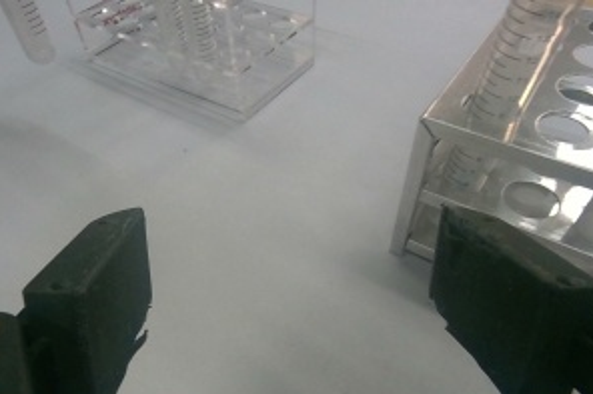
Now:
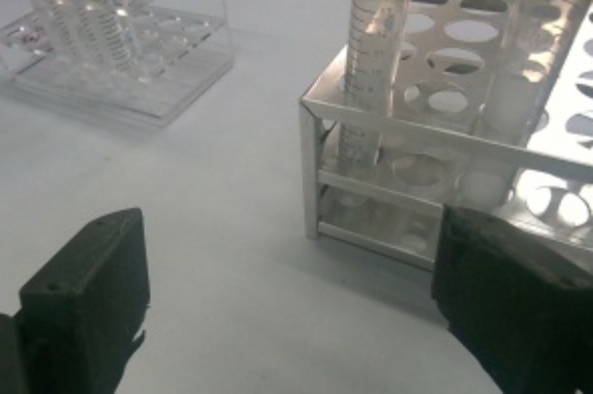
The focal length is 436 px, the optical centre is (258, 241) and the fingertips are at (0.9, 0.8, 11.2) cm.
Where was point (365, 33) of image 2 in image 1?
[512, 57]
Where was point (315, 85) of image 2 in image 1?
[435, 102]
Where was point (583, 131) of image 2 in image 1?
out of view
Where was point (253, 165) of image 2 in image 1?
[334, 171]
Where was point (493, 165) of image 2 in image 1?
out of view
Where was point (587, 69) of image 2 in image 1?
out of view
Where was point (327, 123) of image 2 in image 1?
[438, 142]
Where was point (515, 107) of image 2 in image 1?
out of view
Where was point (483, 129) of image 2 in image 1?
out of view
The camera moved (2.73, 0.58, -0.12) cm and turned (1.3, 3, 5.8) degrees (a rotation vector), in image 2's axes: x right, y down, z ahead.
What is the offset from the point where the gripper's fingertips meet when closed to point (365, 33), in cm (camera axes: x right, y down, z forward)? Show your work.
In image 1: (512, 57)
Lens distortion: small
Without the rotation = (512, 57) rotated by (-1.3, -3, -5.8) degrees = (462, 51)
Disparity in x = 462 - 365 = 97 px
Pixels from centre = 462 - 258 = 204 px
Depth = (focal length * move right - pixels from centre * move ahead) / disparity = (436 * 2.73 - 204 * (-0.12)) / 97 = (1190.28 - (-24.48)) / 97 = 1214.76 / 97 = 12.5 cm
Right of the camera = (x - centre x) * depth / focal length = (365 - 258) * 12.5 / 436 = 3.1 cm
Down from the camera = (y - centre y) * depth / focal length = (33 - 241) * 12.5 / 436 = -6.0 cm
Offset = (right, down, depth) - fingertips = (3.1, -6.0, 12.5) - (0.9, 0.8, 11.2) = (2.2, -6.8, 1.3) cm
Between the fingers? no
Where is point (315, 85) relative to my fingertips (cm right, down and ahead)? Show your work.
In image 1: (435, 102)
Lens distortion: small
Without the rotation = (435, 102) rotated by (-1.3, -3, -5.8) degrees = (394, 100)
Disparity in x = 394 - 315 = 79 px
Pixels from centre = 394 - 258 = 136 px
Depth = (focal length * move right - pixels from centre * move ahead) / disparity = (436 * 2.73 - 136 * (-0.12)) / 79 = (1190.28 - (-16.32)) / 79 = 1206.6 / 79 = 15.3 cm
Right of the camera = (x - centre x) * depth / focal length = (315 - 258) * 15.3 / 436 = 2.0 cm
Down from the camera = (y - centre y) * depth / focal length = (85 - 241) * 15.3 / 436 = -5.5 cm
Offset = (right, down, depth) - fingertips = (2.0, -5.5, 15.3) - (0.9, 0.8, 11.2) = (1.1, -6.3, 4.1) cm
Between the fingers? no
